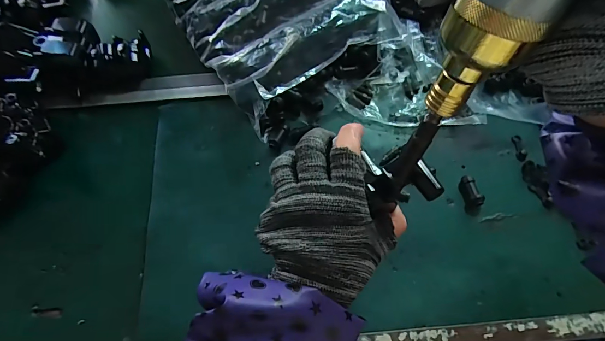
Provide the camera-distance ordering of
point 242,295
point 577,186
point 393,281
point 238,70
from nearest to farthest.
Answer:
point 577,186, point 242,295, point 393,281, point 238,70

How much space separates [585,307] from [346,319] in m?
0.260

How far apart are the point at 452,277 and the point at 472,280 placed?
0.062 ft

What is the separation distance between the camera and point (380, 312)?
1.058 feet

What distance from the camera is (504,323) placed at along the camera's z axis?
31.6cm

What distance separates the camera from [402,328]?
0.317m

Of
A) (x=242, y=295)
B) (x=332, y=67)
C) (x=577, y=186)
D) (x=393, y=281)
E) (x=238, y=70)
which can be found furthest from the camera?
(x=332, y=67)

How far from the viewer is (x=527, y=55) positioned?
145 mm

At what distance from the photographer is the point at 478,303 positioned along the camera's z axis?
1.068ft

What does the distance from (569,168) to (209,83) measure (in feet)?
1.230

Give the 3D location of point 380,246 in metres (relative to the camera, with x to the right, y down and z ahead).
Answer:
(0.053, 0.051, 0.237)

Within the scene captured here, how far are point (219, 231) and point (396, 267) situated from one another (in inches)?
7.04

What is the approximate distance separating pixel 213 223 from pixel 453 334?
24.9 cm

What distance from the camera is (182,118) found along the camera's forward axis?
0.414 meters

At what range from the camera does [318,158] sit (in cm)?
23.0

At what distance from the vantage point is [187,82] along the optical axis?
0.430m

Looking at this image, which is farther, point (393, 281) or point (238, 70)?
point (238, 70)

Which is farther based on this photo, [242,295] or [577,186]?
[242,295]

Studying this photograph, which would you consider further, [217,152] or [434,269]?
[217,152]

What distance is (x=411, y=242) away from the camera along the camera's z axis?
34.8 cm

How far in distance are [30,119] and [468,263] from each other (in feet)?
1.543

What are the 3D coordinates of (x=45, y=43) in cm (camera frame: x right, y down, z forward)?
(-28.9, -14.2, 39.2)

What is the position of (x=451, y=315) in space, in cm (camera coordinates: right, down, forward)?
(13.7, 13.3, 32.0)
